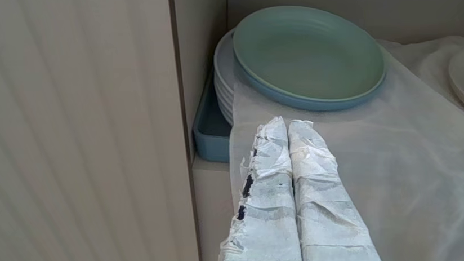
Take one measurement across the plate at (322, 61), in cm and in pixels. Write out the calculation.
Actual size ≈ 18.4 cm
Edges: (233, 41), (383, 76)
Size in the image = sqrt((383 - 233)^2 + (76 - 41)^2) = 154 px
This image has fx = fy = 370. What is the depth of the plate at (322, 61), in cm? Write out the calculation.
Depth = focal length * actual size / size in the image = 370 * 18.4 / 154 = 44.2 cm
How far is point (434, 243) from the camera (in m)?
0.44
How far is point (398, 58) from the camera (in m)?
0.55
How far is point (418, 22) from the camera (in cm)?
62.8
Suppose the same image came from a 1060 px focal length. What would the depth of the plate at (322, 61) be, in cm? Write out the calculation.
Depth = focal length * actual size / size in the image = 1060 * 18.4 / 154 = 126.6 cm
